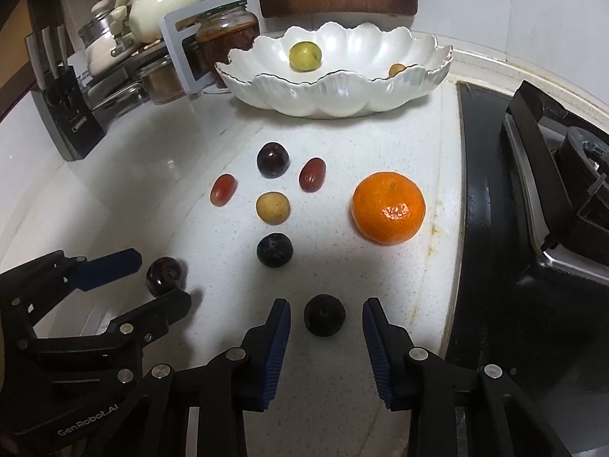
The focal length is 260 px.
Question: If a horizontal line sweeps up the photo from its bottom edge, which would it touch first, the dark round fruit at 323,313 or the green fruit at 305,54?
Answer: the dark round fruit

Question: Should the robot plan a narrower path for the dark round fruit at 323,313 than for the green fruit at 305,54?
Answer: yes

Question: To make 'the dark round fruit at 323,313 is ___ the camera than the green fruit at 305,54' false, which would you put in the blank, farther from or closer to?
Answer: farther from

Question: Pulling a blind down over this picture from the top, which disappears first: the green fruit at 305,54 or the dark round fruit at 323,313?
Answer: the green fruit

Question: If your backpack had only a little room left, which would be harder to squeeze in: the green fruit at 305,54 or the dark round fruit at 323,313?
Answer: the green fruit

